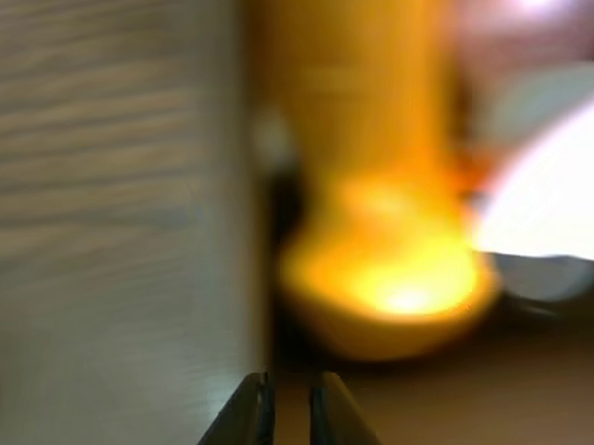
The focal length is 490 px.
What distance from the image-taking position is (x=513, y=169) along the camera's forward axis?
0.395 feet

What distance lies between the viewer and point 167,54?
191mm

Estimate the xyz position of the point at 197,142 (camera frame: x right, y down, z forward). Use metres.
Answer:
(-0.040, -0.032, 0.196)

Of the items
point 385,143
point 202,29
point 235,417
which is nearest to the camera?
point 235,417

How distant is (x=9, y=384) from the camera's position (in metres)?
0.217

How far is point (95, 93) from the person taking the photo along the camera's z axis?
194 mm

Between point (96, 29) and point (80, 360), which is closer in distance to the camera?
point (96, 29)

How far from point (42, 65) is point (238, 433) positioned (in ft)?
0.596

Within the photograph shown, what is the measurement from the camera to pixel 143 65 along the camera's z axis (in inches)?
7.55

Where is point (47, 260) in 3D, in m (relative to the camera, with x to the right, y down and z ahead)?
(-0.108, 0.017, 0.206)

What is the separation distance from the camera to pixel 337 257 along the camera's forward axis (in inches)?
5.64

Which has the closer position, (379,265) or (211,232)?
(379,265)

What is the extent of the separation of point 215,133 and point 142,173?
35mm

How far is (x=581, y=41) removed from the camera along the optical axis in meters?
0.139

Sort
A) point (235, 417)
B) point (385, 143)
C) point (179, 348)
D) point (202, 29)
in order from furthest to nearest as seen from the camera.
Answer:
point (179, 348)
point (202, 29)
point (385, 143)
point (235, 417)

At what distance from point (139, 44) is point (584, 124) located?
15.7 centimetres

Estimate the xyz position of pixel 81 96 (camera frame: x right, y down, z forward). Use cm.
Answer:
(-8.7, -5.1, 19.4)

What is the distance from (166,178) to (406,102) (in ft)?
0.354

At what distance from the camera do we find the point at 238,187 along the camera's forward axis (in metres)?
0.199

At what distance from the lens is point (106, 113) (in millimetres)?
195

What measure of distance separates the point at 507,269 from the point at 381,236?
0.238 ft

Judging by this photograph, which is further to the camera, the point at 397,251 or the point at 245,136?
the point at 245,136
